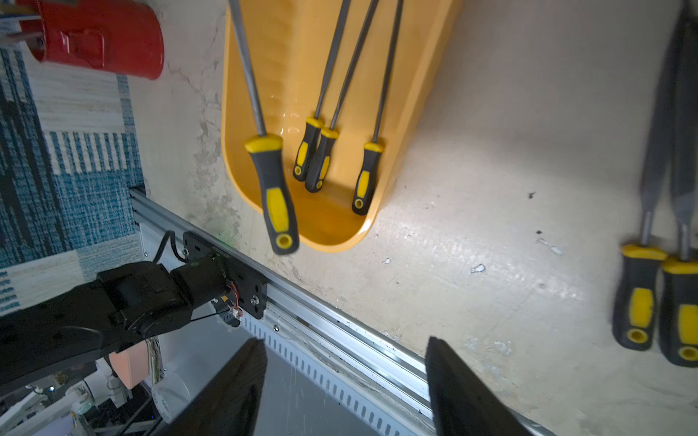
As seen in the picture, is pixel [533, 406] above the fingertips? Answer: no
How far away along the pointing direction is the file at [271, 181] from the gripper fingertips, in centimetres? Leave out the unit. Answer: 5.2
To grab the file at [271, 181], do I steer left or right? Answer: left
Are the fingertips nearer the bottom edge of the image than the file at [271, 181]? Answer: yes
